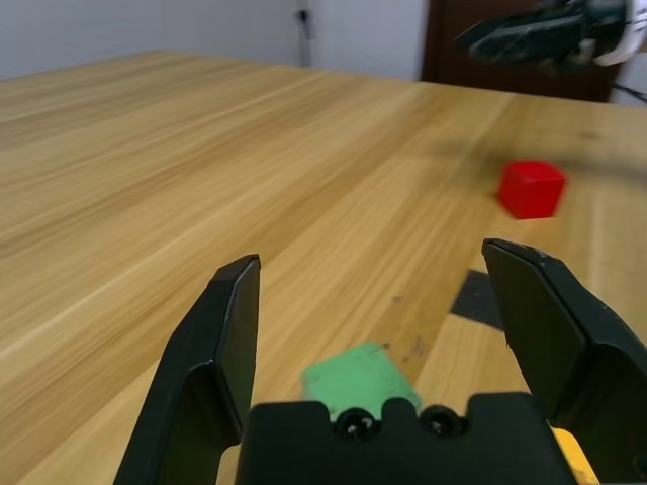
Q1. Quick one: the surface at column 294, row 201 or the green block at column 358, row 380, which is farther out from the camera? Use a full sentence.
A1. Depth comparison of the green block at column 358, row 380 and the surface at column 294, row 201: the farther is the surface at column 294, row 201.

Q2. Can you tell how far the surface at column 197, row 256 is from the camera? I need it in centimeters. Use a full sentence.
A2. The camera is separated from the surface at column 197, row 256 by 30.0 cm.

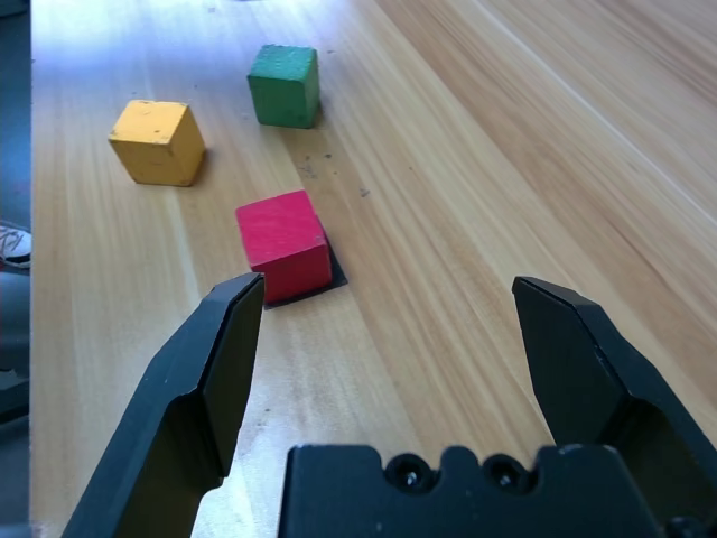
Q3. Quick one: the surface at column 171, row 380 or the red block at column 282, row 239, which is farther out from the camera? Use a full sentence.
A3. Depth comparison of the red block at column 282, row 239 and the surface at column 171, row 380: the farther is the red block at column 282, row 239.

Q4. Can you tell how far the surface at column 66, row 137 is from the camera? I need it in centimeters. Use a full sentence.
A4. The camera is separated from the surface at column 66, row 137 by 32.5 cm.

